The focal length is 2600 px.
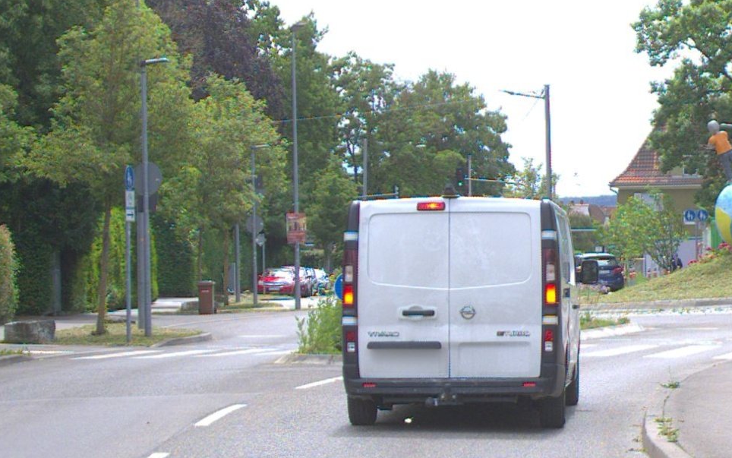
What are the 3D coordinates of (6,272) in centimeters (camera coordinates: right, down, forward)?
(-803, 96, 5862)

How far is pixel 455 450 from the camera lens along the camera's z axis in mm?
19808

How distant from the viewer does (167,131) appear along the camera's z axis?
4974 cm

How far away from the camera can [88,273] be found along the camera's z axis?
74650 millimetres

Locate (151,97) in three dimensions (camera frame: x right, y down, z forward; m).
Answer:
(-4.09, -2.50, 50.10)

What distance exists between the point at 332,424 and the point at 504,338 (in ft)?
7.53

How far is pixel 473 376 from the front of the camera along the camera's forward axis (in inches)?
822

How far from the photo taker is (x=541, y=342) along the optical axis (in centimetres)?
2086

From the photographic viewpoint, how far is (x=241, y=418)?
23.1 meters

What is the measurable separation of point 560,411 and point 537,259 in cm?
134

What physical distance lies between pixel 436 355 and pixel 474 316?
1.45 ft

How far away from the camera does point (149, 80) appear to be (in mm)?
50160

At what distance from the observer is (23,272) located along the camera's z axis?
5962cm

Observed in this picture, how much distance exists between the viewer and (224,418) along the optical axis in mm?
23134

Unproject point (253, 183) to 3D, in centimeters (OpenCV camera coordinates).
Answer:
(-323, -130, 7563)
